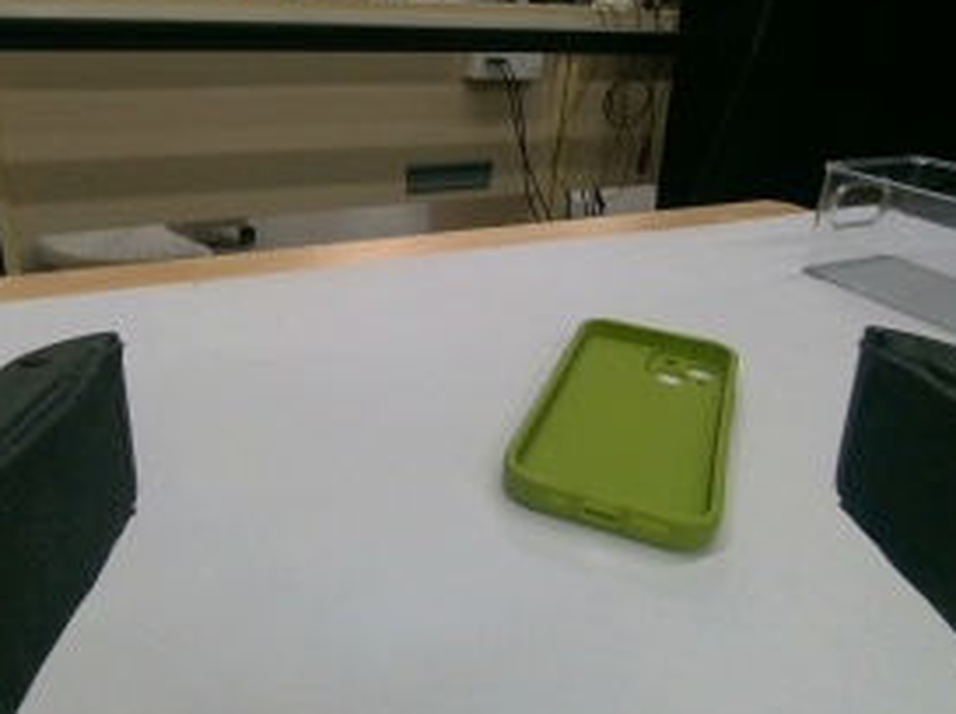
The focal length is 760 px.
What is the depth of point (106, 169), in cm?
138.8
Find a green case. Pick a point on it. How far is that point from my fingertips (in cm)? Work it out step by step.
Where the fingertips would meet: at (468, 365), depth ~ 11.4 cm
Green case: at (618, 456), depth ~ 29.5 cm
Ahead = object depth - fingertip depth = 29.5 - 11.4 = 18.1 cm
Right of the fingertips ~ 7.4 cm
Down from the fingertips ~ 4.7 cm
Total distance = sqrt(ahead**2 + right**2 + down**2) = sqrt(18.1**2 + 7.4**2 + 4.7**2) = 20.1 cm
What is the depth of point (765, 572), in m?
0.242
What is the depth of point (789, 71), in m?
1.306
